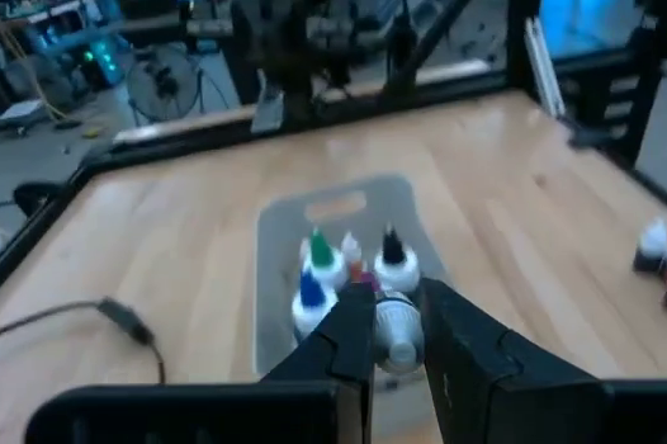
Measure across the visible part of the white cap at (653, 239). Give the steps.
Real span ≈ 2.7 cm
Edge pixels: (653, 221), (653, 255)
Span in the image = 255 - 221 = 34 px
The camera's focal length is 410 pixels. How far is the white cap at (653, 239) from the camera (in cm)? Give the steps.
Depth = focal length * real span / span in the image = 410 * 2.7 / 34 = 32.6 cm
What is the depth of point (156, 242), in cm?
49.5
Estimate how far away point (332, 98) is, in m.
0.721
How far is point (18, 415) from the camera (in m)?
0.331
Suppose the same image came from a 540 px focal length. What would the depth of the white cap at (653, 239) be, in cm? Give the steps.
Depth = focal length * real span / span in the image = 540 * 2.7 / 34 = 42.9 cm
